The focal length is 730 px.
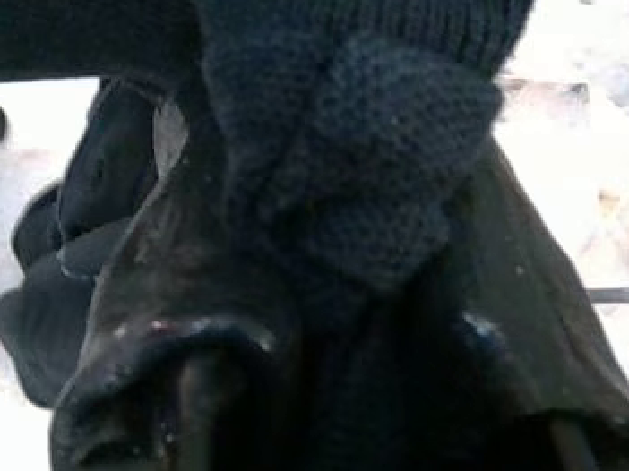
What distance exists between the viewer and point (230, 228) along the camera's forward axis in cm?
6.0

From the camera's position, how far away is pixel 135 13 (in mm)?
78

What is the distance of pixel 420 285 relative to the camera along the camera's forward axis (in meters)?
0.060

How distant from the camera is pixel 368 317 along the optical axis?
61mm

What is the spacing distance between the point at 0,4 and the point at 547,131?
1.044 metres

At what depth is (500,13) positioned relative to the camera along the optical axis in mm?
58

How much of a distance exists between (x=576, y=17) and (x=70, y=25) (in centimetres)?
114.2

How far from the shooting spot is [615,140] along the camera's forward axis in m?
1.080

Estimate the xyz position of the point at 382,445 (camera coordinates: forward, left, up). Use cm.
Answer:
(6.3, -0.6, -1.8)

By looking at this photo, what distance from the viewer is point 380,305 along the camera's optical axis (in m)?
0.061

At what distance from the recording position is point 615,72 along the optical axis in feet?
3.609

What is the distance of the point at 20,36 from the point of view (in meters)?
0.080

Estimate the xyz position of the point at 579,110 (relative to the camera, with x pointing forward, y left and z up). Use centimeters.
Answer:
(106.8, -39.1, 18.6)

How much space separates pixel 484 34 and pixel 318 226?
20mm

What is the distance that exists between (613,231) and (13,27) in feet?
3.556

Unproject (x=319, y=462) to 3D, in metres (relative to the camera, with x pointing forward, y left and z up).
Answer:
(0.064, 0.000, -0.020)
